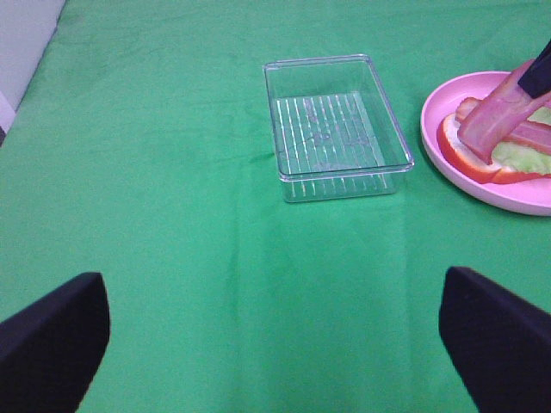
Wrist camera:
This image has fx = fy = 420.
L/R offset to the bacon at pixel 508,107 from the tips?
From here, 23.1 cm to the right.
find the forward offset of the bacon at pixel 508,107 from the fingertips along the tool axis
Close to 31.0 cm.
